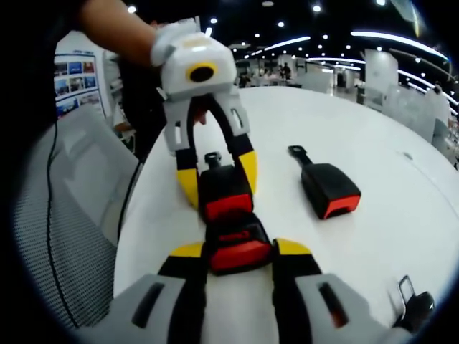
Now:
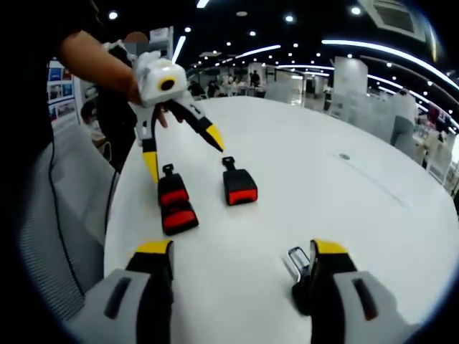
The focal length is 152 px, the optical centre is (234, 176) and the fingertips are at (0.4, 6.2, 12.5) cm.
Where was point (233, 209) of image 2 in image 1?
[326, 223]
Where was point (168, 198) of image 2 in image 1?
[219, 207]
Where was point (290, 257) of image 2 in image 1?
[399, 289]
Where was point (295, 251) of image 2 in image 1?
[404, 281]
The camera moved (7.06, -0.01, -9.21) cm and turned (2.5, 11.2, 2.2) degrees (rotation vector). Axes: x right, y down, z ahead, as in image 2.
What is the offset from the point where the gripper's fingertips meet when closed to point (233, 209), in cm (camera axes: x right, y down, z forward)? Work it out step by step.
Match in image 1: (326, 223)
Lens distortion: too large to triangulate
Depth by eye ≈ 23.1 cm
Right of the camera ≈ -0.2 cm
Down from the camera ≈ 5.2 cm
From the fingertips = (right, down, depth) - fingertips = (-0.2, 5.2, 23.1) - (0.4, 6.2, 12.5) = (-0.6, -1.0, 10.6) cm
Is that point where the fingertips would close? no
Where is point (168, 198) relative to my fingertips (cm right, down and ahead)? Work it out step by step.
Match in image 1: (219, 207)
Lens distortion: too large to triangulate
Depth by eye ≈ 21.8 cm
Right of the camera ≈ -10.2 cm
Down from the camera ≈ 3.4 cm
From the fingertips = (right, down, depth) - fingertips = (-10.2, 3.4, 21.8) - (0.4, 6.2, 12.5) = (-10.6, -2.8, 9.3) cm
Is that point where the fingertips would close? no
